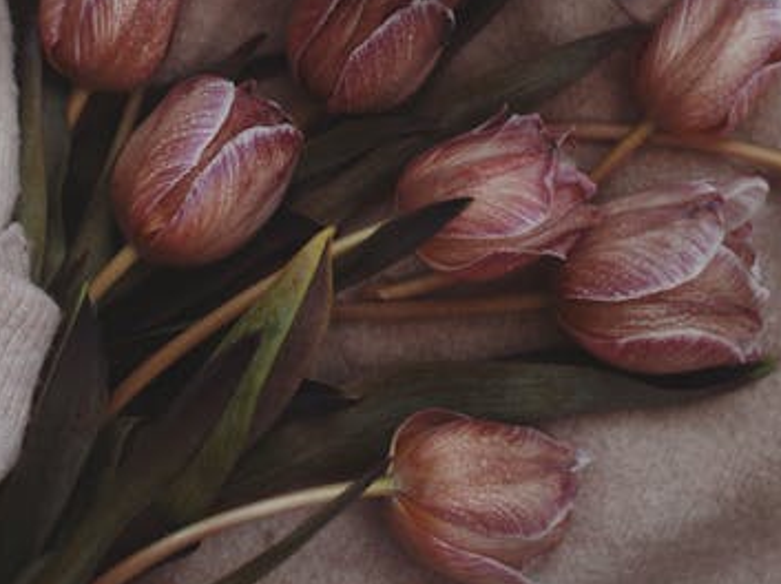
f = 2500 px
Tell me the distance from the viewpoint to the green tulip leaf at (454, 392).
~57.5 cm
